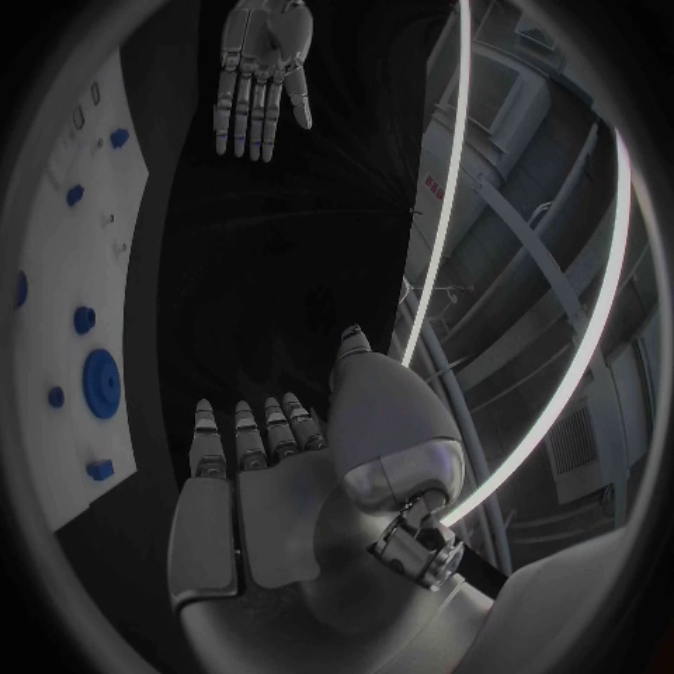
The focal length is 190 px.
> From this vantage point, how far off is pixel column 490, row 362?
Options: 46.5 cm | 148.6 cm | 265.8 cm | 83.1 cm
148.6 cm
